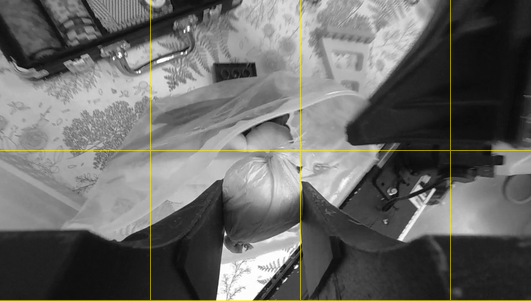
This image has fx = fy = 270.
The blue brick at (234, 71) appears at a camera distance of 392 mm.
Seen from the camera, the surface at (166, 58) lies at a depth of 368 mm.
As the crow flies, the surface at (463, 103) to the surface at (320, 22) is 378 mm.
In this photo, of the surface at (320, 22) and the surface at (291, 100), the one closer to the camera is the surface at (291, 100).
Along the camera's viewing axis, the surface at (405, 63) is 153 mm out.
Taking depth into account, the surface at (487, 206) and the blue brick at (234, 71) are 579 mm apart.
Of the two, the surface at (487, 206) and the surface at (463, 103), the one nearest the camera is the surface at (463, 103).
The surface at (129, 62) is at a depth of 359 mm.
